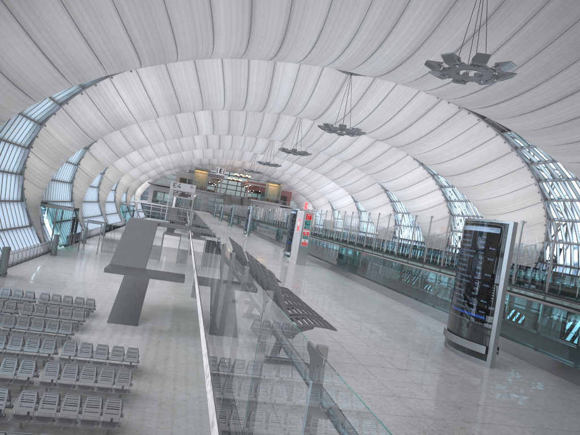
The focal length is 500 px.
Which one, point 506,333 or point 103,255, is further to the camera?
point 103,255

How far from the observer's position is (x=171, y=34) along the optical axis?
26526mm

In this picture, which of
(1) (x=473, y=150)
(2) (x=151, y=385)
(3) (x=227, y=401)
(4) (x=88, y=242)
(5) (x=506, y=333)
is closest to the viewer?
(3) (x=227, y=401)

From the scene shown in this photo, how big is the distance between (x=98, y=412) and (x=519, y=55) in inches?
1064

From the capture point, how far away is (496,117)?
36044mm

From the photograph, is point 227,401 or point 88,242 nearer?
point 227,401

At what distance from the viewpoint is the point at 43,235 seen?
47.0 m

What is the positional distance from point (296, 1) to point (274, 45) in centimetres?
417

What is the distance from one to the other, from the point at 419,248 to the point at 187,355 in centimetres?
1177

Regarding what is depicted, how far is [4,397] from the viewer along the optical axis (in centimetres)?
1320

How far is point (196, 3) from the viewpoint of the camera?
24.7 metres

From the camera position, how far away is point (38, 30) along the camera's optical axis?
924 inches

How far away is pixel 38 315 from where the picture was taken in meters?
22.0

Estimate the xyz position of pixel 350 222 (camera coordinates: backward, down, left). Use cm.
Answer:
(-2077, 22, -249)

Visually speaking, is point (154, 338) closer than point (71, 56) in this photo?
Yes

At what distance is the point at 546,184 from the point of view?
47.0 metres

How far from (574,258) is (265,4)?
69.1ft

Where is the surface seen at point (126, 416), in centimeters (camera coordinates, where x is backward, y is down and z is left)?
(-1462, 578, 476)

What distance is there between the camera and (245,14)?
2590 centimetres

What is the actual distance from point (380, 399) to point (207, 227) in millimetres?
5701

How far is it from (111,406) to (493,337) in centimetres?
1113

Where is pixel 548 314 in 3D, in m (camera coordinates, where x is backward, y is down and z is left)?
(-7.04, 1.36, -3.63)

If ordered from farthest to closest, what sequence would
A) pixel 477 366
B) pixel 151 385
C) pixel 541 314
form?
1. pixel 151 385
2. pixel 541 314
3. pixel 477 366
